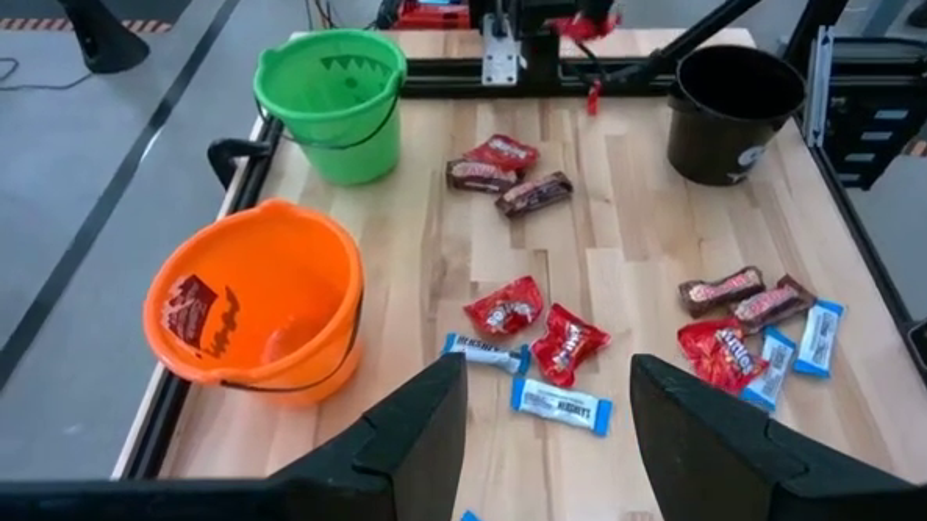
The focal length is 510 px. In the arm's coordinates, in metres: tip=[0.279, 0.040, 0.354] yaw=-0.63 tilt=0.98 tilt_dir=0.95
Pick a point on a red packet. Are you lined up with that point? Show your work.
Red packet: at (571, 341)
Going straight down, the gripper lands: below the picture
Offset right in the picture: about 0.047 m
Offset up in the picture: about 0.201 m
Picture right, in the arm's axes = (cos(yaw), sin(yaw)) = (cos(-0.63), sin(-0.63)) = (0.808, -0.589)
Picture up, in the arm's axes = (-sin(yaw), cos(yaw)) = (0.589, 0.808)
Move = offset right * picture right + offset up * picture up = 0.047 * (0.808, -0.589) + 0.201 * (0.589, 0.808) = (0.156, 0.135) m
New position = tip + move = (0.279, 0.040) + (0.156, 0.135) = (0.435, 0.175) m
Length of the move = sqrt(0.156^2 + 0.135^2) = 0.206 m
Lined up (within 0.02 m)? 0.206 >= 0.02, so no
